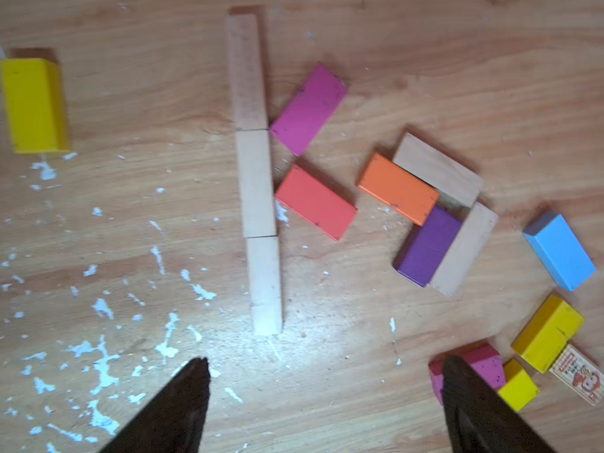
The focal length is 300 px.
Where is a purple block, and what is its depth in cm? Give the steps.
Pixel: (316, 100)
Edges: (283, 143), (335, 76)
Size in pixels = sqrt((335 - 283)**2 + (143 - 76)**2) = 85 px
Physical size ~ 6.1 cm
Distance from the camera = focal length * physical size / size in pixels = 300 * 6.1 / 85 = 21.5 cm
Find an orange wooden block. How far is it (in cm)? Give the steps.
Pixel: (387, 183)
Edges: (366, 169), (430, 209)
Size in pixels = sqrt((430 - 366)**2 + (209 - 169)**2) = 75 px
Physical size ~ 6.1 cm
Distance from the camera = focal length * physical size / size in pixels = 300 * 6.1 / 75 = 24.4 cm
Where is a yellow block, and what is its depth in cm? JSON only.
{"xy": [28, 76], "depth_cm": 20.5}
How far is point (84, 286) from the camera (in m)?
0.24
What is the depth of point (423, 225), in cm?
24.1
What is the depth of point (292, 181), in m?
0.23
